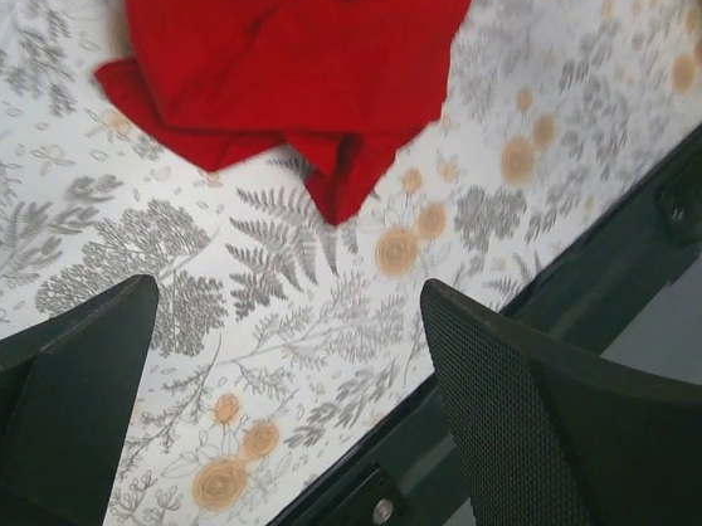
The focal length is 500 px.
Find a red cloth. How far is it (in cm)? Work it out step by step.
Position in the image: (301, 34)
Edges: (96, 72), (447, 72)
Apparent span = 447 − 96 = 351 px
Physical span ≈ 22.4 cm
Distance = focal length × physical span / apparent span = 500 × 22.4 / 351 = 31.9 cm
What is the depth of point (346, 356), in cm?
38.3
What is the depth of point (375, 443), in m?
0.406
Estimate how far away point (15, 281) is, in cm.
28.1
